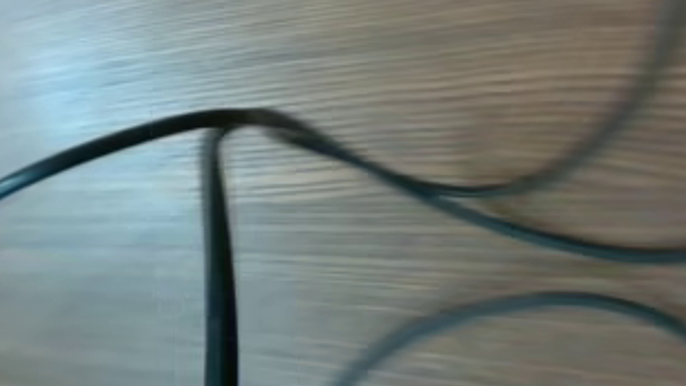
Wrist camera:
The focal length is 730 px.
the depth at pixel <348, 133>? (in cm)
Around 26.3 cm.
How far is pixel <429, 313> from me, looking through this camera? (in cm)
Close to 25.5 cm.
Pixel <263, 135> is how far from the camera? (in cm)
Pixel <263, 135> sits about 27.3 cm away.
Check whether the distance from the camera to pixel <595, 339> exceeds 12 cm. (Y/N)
Y
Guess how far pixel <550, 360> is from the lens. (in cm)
I'd estimate 24.4 cm.
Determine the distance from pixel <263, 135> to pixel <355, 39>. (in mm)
I get 48 mm.
